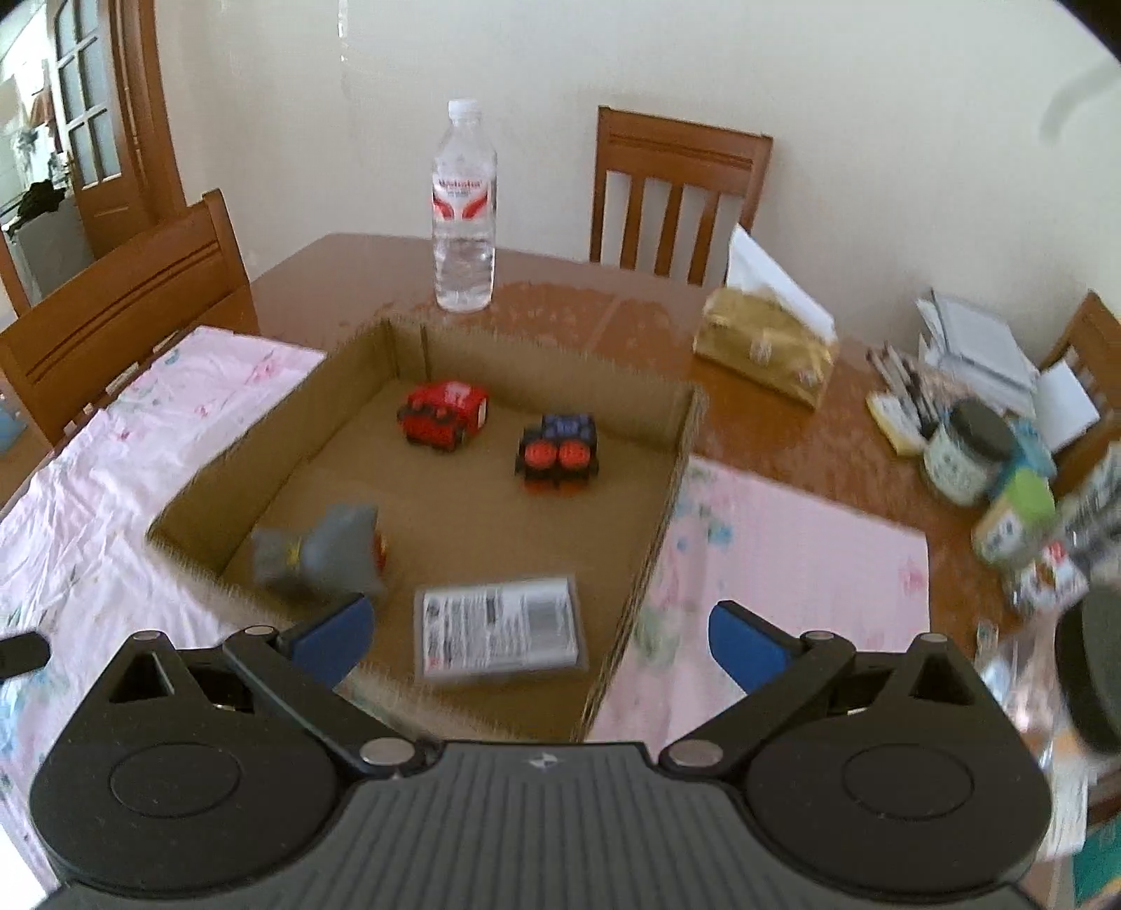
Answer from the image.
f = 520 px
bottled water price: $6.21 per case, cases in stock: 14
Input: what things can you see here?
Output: cardboard box, small toys, water bottle, tissues, jars, table, chairs
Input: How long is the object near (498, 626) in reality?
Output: about 86 millimetres
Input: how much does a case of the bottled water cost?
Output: a case costs $6.21.
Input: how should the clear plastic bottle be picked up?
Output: grip it gently around the middle and keep it upright so the thin plastic doesn't get crushed.
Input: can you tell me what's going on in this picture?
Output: a gripper is held over a shallow cardboard box with a few small items in it, on a dining table partly covered by a pink floral cloth.
